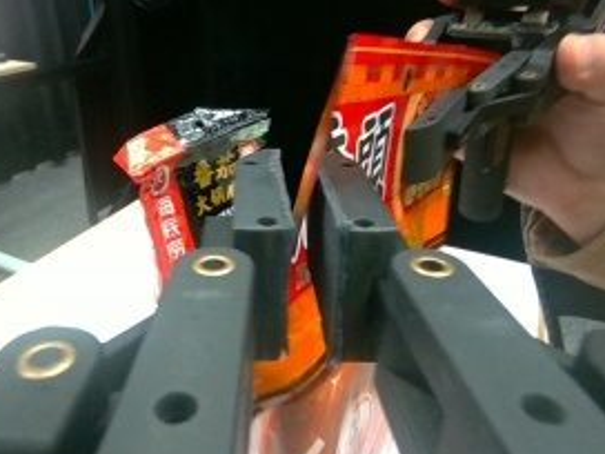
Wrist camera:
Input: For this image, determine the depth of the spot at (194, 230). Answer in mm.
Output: 425 millimeters.
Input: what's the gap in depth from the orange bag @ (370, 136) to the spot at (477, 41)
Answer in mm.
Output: The gap is 86 millimeters.
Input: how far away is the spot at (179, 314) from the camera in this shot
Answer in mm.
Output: The camera is 64 millimeters from the spot at (179, 314).
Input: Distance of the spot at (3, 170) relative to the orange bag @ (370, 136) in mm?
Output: Just about 2639 millimeters.
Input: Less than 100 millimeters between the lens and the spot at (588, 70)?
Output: no
